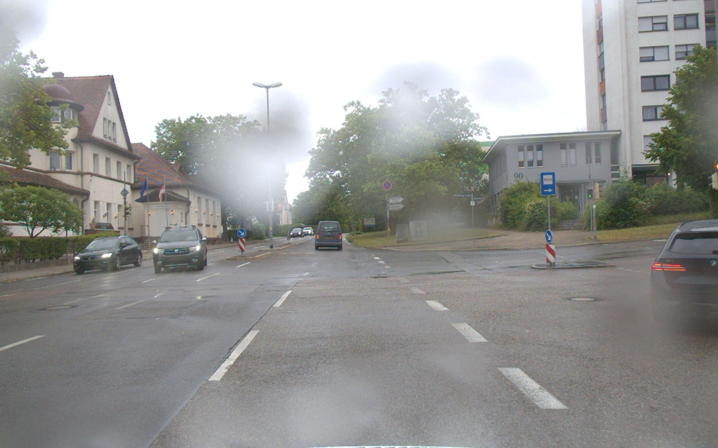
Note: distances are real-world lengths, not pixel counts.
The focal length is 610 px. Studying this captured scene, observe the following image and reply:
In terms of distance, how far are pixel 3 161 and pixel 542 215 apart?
1394 inches

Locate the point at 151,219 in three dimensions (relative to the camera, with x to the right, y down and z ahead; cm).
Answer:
(-1771, -41, 5243)

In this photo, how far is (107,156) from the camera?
49301 millimetres

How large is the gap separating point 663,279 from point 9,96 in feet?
80.7

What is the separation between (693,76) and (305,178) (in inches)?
1499

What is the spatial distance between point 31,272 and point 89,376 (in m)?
25.1

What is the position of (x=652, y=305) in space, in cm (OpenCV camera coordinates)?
(398, 105, 825)

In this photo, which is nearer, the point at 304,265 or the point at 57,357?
the point at 57,357

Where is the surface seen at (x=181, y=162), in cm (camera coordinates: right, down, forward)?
(-1995, -661, 6885)

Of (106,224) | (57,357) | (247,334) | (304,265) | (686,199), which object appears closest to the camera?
(57,357)

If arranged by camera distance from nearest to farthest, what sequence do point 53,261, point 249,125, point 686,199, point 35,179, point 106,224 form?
point 53,261 < point 35,179 < point 686,199 < point 106,224 < point 249,125

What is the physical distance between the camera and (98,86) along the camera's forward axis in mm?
50594

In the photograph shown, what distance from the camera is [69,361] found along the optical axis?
24.4ft

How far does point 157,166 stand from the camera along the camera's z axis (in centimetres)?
5876

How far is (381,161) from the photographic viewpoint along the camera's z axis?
47439mm

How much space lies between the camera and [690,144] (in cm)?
3554

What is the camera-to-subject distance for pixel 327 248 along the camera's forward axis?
3956 cm

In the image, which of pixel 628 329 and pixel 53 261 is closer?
pixel 628 329

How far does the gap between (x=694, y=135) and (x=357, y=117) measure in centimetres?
3370

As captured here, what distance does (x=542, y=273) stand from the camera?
18658 mm

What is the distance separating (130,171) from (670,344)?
53.3 metres

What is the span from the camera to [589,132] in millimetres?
68005

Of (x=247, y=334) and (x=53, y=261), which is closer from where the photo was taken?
(x=247, y=334)
